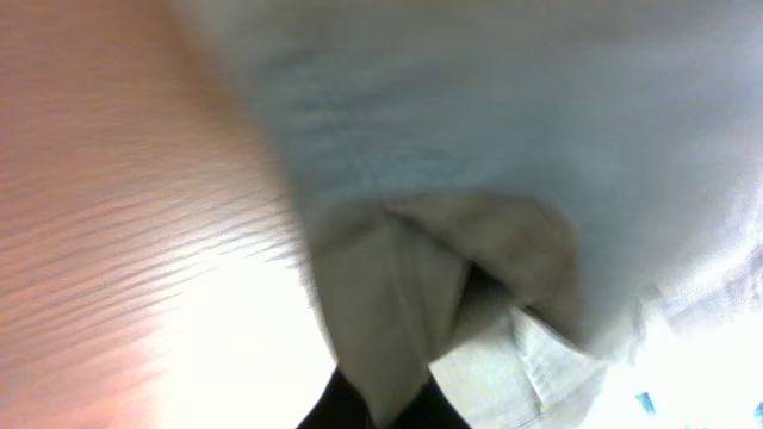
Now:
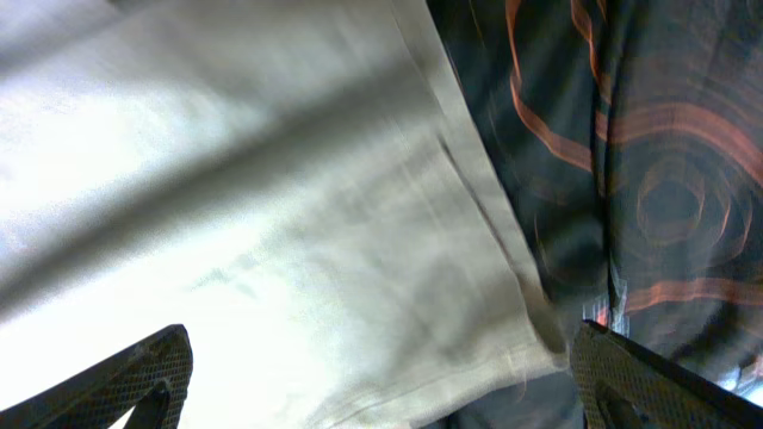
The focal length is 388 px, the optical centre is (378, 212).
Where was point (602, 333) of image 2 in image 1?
on the gripper
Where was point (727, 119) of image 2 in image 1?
out of view
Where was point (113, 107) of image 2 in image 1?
out of view
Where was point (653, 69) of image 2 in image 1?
out of view
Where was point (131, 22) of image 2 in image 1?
out of view
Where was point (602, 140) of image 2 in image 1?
out of view
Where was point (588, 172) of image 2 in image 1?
out of view
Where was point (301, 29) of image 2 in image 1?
out of view
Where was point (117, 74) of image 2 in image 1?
out of view
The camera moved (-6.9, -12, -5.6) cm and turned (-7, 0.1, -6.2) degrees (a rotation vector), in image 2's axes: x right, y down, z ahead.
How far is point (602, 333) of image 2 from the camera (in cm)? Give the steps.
In image 1: it moves with the camera, so can't triangulate
Depth ≈ 8.4 cm
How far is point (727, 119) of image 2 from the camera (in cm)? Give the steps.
In image 1: out of view, so can't triangulate
Depth ≈ 17.6 cm
